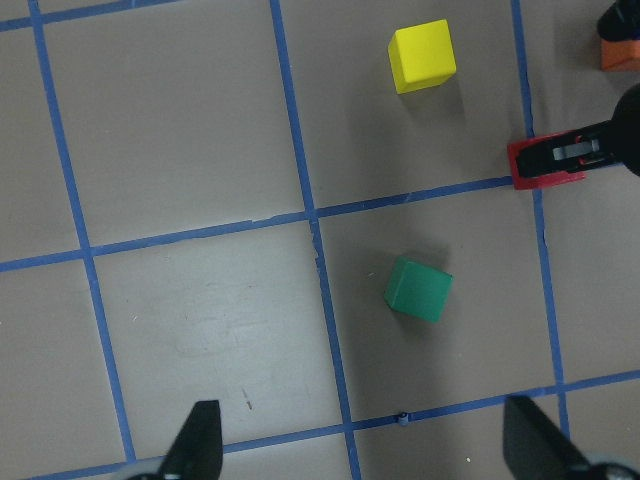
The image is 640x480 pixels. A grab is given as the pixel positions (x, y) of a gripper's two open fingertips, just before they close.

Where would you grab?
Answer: [[380, 65], [456, 58]]

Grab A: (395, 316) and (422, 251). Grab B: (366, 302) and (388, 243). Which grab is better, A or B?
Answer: A

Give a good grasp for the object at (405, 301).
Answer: [[397, 321], [430, 249]]

